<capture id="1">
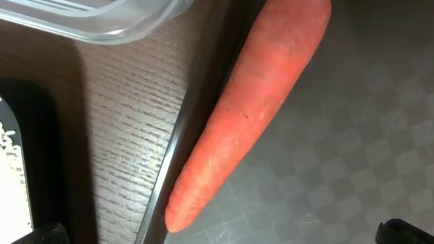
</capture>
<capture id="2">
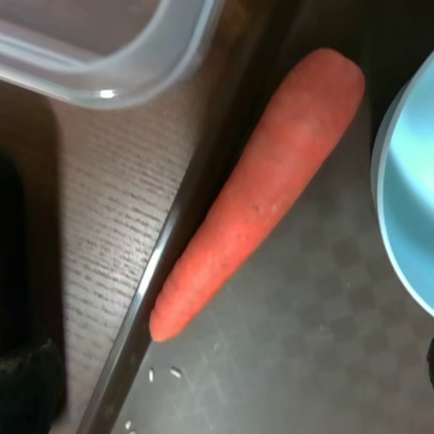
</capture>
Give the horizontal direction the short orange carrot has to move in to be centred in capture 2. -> left
